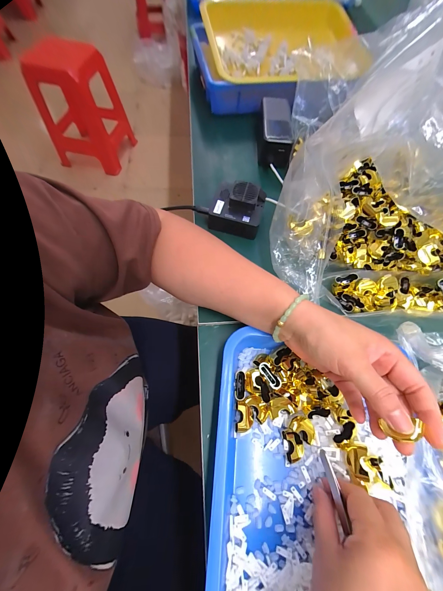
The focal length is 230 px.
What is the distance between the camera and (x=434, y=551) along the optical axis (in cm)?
21.0

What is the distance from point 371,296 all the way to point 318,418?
0.184m

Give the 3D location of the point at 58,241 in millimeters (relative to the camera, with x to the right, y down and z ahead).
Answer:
(-136, -45, 193)

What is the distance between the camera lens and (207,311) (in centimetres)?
30.9

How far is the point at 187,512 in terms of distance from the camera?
45.2cm

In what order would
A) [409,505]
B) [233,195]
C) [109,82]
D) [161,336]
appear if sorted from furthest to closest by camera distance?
[109,82]
[161,336]
[233,195]
[409,505]

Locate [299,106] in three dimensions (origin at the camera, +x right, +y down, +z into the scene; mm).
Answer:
(143, -346, 424)

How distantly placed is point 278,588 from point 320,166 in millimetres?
424

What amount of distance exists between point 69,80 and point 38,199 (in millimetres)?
1334

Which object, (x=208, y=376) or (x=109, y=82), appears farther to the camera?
(x=109, y=82)

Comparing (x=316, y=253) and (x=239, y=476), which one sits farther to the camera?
(x=316, y=253)

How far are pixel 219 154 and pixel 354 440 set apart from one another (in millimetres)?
492

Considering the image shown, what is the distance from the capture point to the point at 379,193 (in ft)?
1.115

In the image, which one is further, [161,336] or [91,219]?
[161,336]

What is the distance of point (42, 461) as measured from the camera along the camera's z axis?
184 mm

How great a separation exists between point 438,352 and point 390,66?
30.7 cm

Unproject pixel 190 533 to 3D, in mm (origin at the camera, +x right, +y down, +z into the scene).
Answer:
(-57, 440, 429)

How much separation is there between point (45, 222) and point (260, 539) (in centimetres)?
34.3

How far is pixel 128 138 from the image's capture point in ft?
4.961

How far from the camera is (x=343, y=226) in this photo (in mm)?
328

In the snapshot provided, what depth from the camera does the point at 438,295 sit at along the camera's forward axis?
1.061 ft

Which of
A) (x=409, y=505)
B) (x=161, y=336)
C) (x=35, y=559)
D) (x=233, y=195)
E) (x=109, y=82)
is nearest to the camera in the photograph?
(x=35, y=559)

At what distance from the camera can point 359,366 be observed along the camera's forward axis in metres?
0.190
